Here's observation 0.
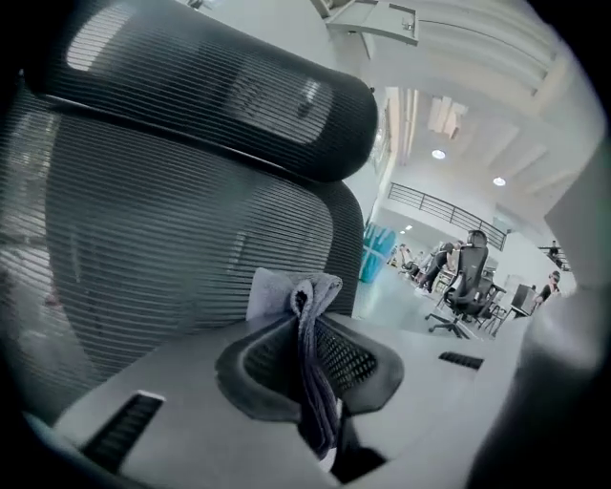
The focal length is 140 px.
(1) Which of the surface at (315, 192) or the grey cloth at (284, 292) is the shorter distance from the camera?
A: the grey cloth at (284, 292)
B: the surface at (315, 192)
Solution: A: the grey cloth at (284, 292)
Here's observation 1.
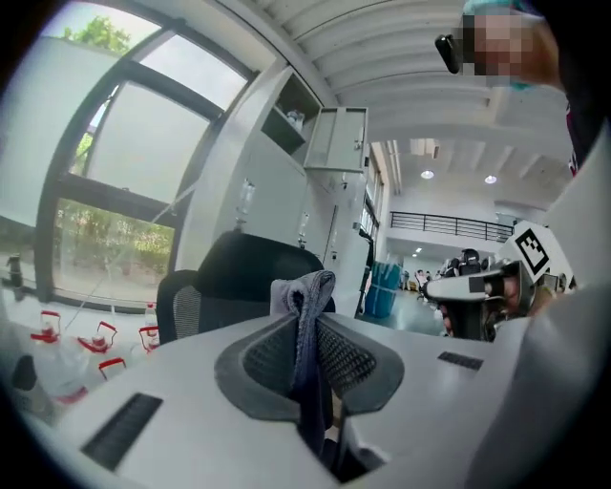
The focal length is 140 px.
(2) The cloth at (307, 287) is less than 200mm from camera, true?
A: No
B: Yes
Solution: B: Yes
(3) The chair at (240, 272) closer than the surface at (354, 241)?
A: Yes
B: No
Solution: A: Yes
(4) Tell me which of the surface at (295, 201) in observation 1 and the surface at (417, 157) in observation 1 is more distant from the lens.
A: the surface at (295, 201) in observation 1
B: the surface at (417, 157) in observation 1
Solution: B: the surface at (417, 157) in observation 1
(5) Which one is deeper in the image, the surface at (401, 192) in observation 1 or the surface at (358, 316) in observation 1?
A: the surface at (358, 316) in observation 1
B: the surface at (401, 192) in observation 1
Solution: B: the surface at (401, 192) in observation 1
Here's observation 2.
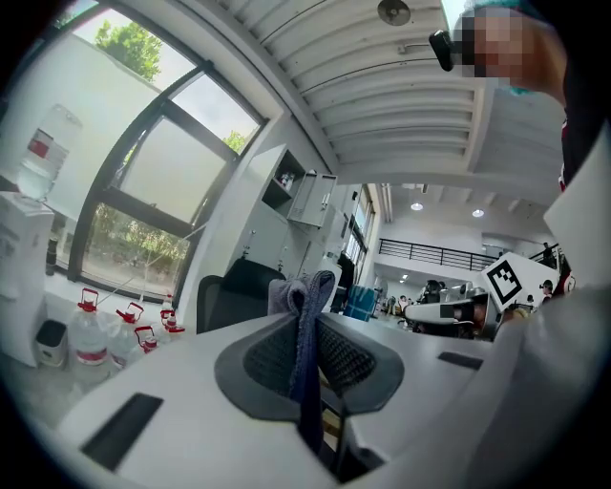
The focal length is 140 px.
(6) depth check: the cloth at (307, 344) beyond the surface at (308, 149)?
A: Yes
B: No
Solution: B: No
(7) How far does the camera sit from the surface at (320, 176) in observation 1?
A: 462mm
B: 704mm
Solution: B: 704mm
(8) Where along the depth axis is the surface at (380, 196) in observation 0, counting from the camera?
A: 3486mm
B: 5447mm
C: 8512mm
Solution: B: 5447mm
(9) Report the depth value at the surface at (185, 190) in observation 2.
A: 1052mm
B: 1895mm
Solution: A: 1052mm
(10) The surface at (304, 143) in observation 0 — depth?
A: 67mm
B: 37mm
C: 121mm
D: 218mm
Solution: C: 121mm
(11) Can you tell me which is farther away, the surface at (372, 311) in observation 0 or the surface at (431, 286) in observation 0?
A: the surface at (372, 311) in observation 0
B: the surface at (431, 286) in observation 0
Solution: B: the surface at (431, 286) in observation 0
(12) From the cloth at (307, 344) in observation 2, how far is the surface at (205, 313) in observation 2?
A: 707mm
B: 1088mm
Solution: A: 707mm
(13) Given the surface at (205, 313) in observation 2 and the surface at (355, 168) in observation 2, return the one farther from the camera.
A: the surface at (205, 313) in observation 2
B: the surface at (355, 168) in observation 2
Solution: B: the surface at (355, 168) in observation 2
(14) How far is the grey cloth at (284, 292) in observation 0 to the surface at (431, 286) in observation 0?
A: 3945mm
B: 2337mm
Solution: A: 3945mm
